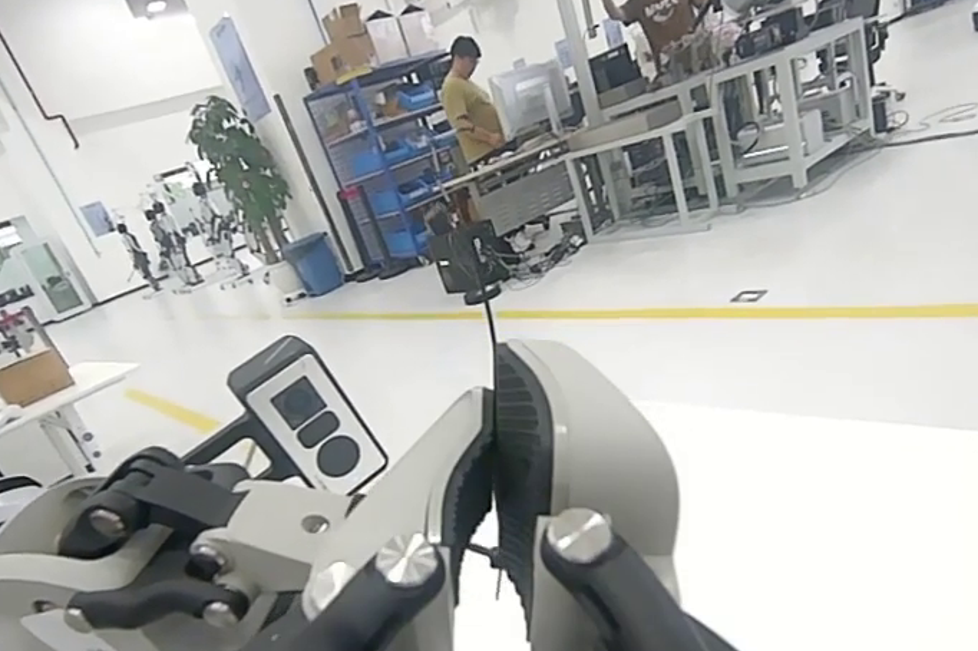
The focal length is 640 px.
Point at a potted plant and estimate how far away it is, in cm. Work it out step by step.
Position in the image: (228, 145)
Edge pixels: (202, 104), (287, 238)
Apparent size = sqrt((287 - 202)**2 + (238 - 104)**2) = 159 px
True size ~ 127.8 cm
Depth = focal length * true size / apparent size = 640 * 127.8 / 159 = 514.4 cm
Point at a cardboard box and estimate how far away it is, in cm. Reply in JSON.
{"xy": [25, 382], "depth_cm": 255.6}
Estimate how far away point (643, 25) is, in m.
3.85
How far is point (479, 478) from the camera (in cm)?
10.7
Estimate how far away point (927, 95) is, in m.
4.48
